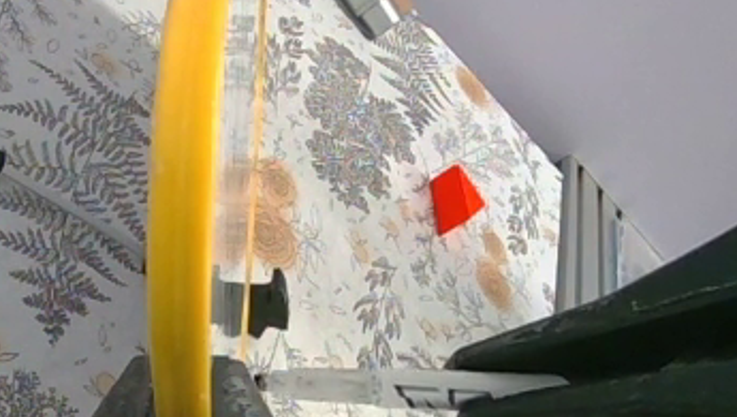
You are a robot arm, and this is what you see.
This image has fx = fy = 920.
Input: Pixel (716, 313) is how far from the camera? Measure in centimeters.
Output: 22
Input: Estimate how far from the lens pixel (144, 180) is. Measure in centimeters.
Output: 43
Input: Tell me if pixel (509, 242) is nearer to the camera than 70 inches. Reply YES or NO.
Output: YES
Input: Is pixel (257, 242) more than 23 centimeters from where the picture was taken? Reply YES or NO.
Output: YES
